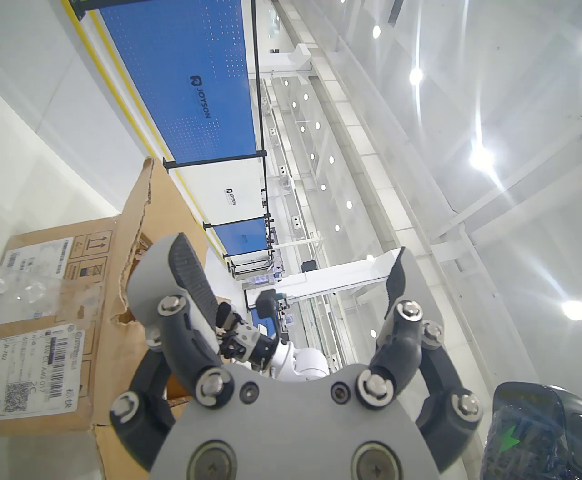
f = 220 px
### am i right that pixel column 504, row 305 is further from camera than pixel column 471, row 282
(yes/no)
no

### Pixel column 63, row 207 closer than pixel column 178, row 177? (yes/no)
yes

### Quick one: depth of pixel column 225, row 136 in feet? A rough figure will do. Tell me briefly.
Depth: 7 feet.

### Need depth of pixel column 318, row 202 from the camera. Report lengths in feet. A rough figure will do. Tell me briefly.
Depth: 26 feet.

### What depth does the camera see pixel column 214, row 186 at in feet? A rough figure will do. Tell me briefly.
Maybe 9 feet.

